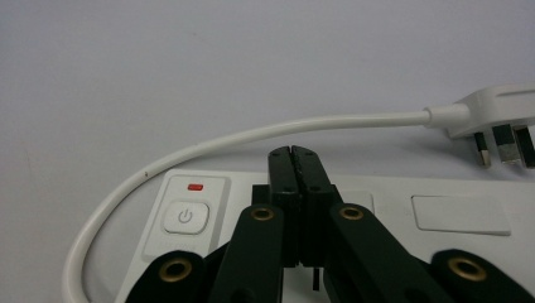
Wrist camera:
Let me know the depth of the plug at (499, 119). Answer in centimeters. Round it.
I'd say 12 centimeters.
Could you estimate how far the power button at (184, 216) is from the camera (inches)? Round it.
I'd estimate 4 inches.
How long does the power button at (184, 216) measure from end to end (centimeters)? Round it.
I'd say 2 centimeters.
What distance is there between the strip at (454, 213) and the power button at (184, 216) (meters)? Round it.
It's about 0.10 meters.
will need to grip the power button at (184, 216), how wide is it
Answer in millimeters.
Around 12 millimeters, I'd say.
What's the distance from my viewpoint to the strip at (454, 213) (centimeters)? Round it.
Somewhere near 10 centimeters.
